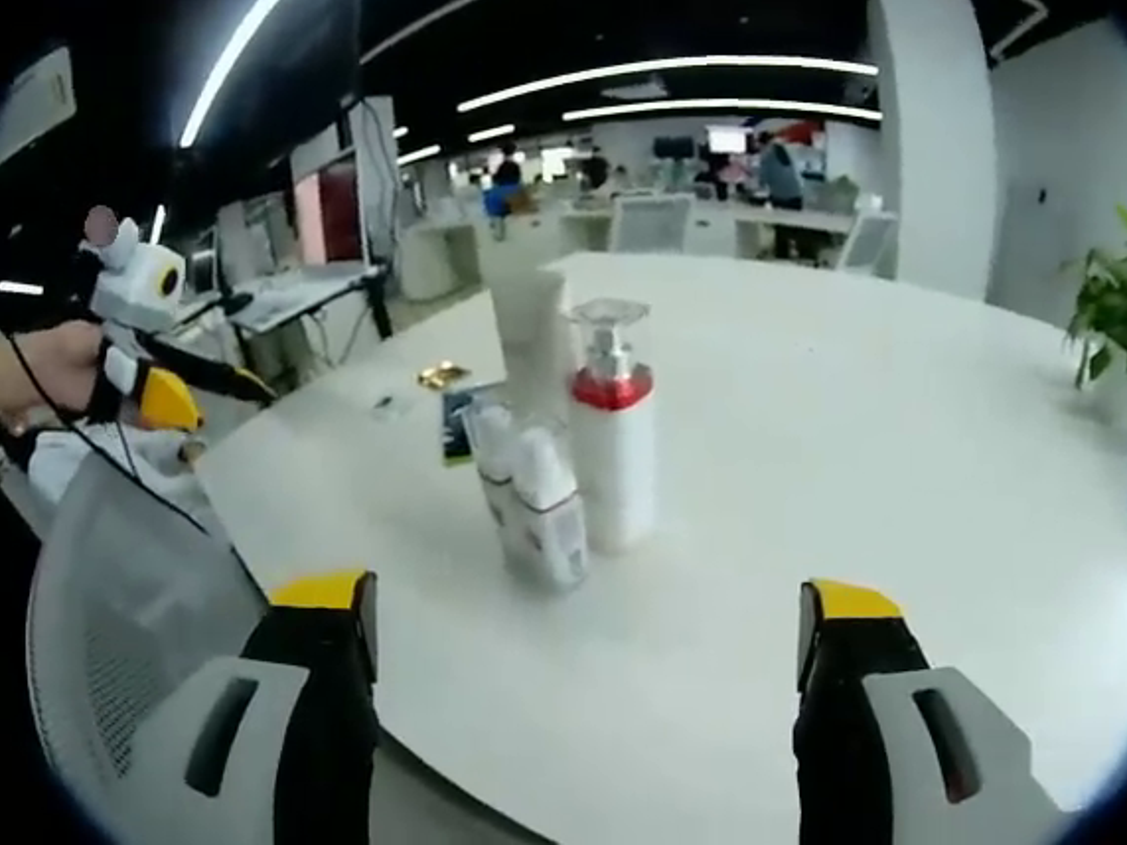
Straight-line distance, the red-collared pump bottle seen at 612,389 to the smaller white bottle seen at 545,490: 2.4 inches.
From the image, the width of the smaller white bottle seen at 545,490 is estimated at 1.3 inches.
